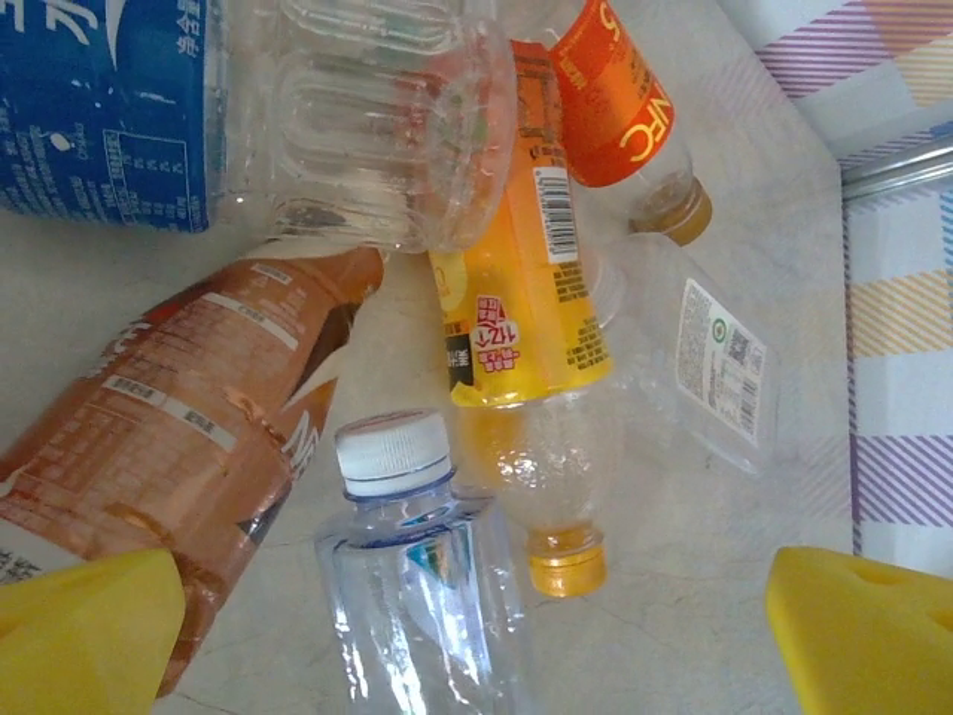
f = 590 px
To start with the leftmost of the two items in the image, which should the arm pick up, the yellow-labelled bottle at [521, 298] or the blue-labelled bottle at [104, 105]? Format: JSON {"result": "the blue-labelled bottle"}
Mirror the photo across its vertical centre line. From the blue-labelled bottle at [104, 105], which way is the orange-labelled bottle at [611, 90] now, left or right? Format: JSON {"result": "left"}
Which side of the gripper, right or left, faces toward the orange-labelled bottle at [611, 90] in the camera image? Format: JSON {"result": "right"}
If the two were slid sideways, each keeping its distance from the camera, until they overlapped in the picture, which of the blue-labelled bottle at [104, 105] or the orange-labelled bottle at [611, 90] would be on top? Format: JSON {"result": "the blue-labelled bottle"}
